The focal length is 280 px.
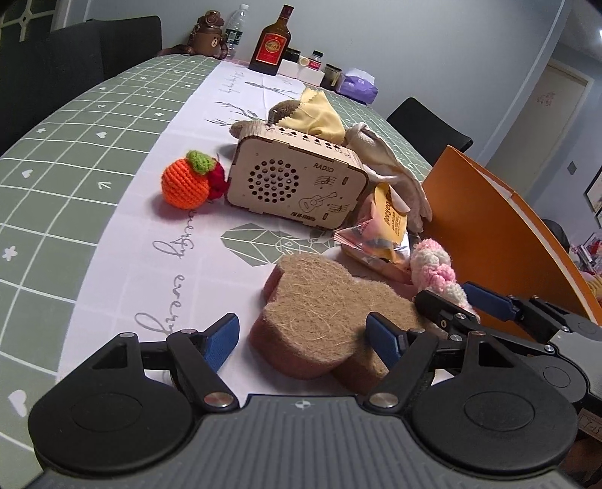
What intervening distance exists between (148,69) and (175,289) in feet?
2.006

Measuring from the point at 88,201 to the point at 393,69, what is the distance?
1.204 meters

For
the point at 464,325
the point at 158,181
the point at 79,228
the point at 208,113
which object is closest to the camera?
the point at 464,325

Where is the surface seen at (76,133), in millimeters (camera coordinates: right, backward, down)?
(-272, -232, -143)

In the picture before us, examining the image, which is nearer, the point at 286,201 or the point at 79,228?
the point at 79,228

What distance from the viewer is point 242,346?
0.159 metres

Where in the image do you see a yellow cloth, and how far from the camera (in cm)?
(316, 113), 24.3 cm

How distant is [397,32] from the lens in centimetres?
83.1

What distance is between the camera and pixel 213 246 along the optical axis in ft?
0.674

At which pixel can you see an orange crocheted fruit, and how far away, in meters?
(184, 184), 0.195 meters

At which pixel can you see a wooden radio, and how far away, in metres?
(297,181), 0.230 metres

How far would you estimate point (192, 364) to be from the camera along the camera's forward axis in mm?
77

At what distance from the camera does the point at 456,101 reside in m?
1.074

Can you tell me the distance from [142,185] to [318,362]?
0.210m

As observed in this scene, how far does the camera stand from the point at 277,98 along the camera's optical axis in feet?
1.849

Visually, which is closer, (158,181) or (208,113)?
(158,181)

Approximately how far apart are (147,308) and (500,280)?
30.6 centimetres

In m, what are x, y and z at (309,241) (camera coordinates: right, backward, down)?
(0.006, -0.251, -0.009)

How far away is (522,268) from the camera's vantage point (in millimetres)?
209

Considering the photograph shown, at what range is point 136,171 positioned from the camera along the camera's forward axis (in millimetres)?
229
